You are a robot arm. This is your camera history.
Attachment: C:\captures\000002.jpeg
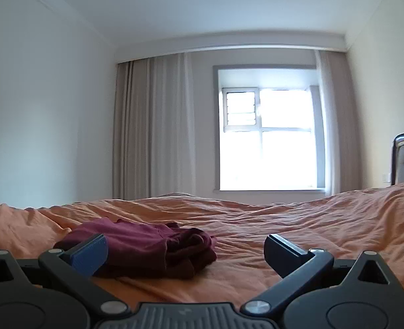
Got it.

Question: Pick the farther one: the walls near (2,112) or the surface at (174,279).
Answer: walls near (2,112)

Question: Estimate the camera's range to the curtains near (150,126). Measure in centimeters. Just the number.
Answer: 317

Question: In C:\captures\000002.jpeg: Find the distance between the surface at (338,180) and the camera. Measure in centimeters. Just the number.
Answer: 263

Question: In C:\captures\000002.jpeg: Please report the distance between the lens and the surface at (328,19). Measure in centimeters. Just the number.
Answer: 230

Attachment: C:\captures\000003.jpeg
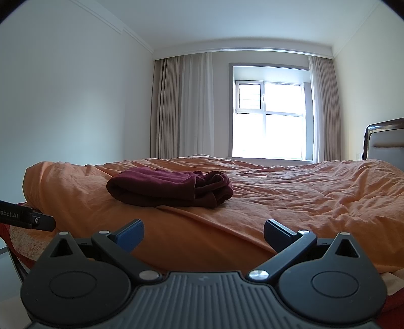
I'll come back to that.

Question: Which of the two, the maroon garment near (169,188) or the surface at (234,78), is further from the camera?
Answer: surface at (234,78)

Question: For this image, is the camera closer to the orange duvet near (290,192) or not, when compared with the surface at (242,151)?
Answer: yes

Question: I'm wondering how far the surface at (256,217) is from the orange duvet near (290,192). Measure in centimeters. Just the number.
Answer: 24

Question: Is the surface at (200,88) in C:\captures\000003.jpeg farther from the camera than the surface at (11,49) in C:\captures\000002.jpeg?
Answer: yes

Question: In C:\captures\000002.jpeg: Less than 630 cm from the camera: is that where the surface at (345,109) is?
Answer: yes

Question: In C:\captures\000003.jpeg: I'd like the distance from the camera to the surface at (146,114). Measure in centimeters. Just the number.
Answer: 300

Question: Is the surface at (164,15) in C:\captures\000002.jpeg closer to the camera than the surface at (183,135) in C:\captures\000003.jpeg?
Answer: yes

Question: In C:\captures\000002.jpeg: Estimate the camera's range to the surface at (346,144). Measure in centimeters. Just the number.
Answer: 266

